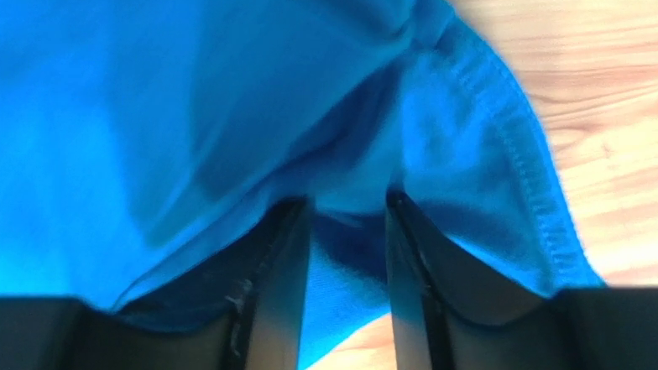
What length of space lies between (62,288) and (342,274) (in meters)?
0.080

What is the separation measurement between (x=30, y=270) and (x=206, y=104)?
7.0cm

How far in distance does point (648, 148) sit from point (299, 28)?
134 mm

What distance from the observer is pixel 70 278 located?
15.0 cm

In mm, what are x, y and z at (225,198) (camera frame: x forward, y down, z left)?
(137, 3, 26)

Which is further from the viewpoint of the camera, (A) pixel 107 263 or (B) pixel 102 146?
(A) pixel 107 263

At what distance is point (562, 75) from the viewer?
0.460 feet

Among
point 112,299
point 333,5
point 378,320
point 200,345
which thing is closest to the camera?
point 200,345

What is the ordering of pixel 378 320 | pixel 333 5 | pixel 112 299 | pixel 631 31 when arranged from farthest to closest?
pixel 378 320, pixel 112 299, pixel 631 31, pixel 333 5

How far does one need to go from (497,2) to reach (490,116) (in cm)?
3.1

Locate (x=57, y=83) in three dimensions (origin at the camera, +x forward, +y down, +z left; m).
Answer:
(0.109, -0.021, 0.055)

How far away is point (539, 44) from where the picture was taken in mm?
130

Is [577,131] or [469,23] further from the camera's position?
[577,131]

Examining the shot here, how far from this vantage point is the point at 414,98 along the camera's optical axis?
5.05 inches

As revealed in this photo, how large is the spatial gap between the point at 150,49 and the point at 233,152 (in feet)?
0.103

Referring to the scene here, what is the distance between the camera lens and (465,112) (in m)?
0.135

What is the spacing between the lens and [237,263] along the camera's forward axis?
0.312 feet

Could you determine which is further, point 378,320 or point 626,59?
point 378,320

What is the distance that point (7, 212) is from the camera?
0.130 m

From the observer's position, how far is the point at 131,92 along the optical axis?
0.372ft

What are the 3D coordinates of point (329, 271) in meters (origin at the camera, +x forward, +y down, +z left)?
(0.171, 0.026, 0.000)

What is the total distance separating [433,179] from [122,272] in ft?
0.290

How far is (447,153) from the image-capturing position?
143 millimetres
